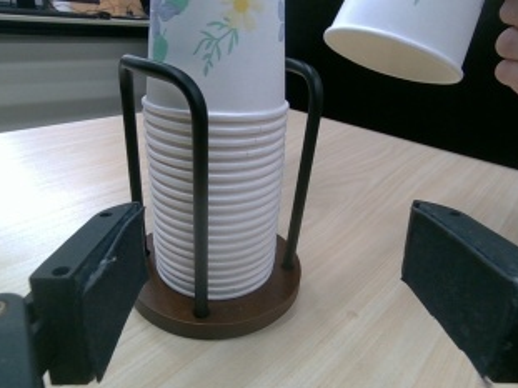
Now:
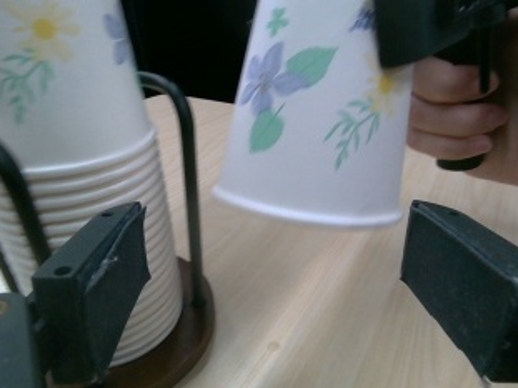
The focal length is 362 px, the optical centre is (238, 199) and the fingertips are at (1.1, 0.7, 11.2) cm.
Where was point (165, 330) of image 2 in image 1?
[261, 279]
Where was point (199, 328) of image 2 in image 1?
[287, 286]
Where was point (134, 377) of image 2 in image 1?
[234, 310]
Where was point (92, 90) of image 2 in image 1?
[260, 58]
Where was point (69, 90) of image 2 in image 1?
[245, 54]
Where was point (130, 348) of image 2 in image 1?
[233, 287]
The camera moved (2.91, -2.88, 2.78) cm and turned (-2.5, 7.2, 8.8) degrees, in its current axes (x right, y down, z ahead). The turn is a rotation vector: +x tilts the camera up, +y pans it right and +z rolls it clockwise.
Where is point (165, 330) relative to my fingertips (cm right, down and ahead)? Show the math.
Same point in image 1: (261, 279)
Lens distortion: small
Corrected for the turn = (261, 279) rotated by (2.5, -7.2, -8.8) degrees = (226, 262)
Disparity in y = 262 - 330 = -68 px
Pixels from centre = 262 - 199 = 63 px
Depth = (focal length × move down - pixels from centre × move ahead) / disparity = (362 × (-2.88) - 63 × 2.78) / (-68) = (-1042.56 - 175.14) / (-68) = -1217.7 / (-68) = 17.9 cm
Right of the camera = (x - centre x) × depth / focal length = (165 - 238) × 17.9 / 362 = -3.6 cm
Down from the camera = (y - centre y) × depth / focal length = (330 - 199) × 17.9 / 362 = 6.5 cm
Offset = (right, down, depth) - fingertips = (-3.6, 6.5, 17.9) - (1.1, 0.7, 11.2) = (-4.7, 5.8, 6.7) cm
Would the fingertips close on that exact spot? no
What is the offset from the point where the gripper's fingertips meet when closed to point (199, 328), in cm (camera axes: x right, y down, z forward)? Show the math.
Same point in image 1: (287, 286)
Lens distortion: small
Corrected for the turn = (287, 286) rotated by (2.5, -7.2, -8.8) degrees = (252, 264)
Disparity in y = 264 - 328 = -64 px
Pixels from centre = 264 - 199 = 65 px
Depth = (focal length × move down - pixels from centre × move ahead) / disparity = (362 × (-2.88) - 65 × 2.78) / (-64) = (-1042.56 - 180.7) / (-64) = -1223.26 / (-64) = 19.1 cm
Right of the camera = (x - centre x) × depth / focal length = (199 - 238) × 19.1 / 362 = -2.1 cm
Down from the camera = (y - centre y) × depth / focal length = (328 - 199) × 19.1 / 362 = 6.8 cm
Offset = (right, down, depth) - fingertips = (-2.1, 6.8, 19.1) - (1.1, 0.7, 11.2) = (-3.2, 6.1, 7.9) cm
Would the fingertips close on that exact spot? no
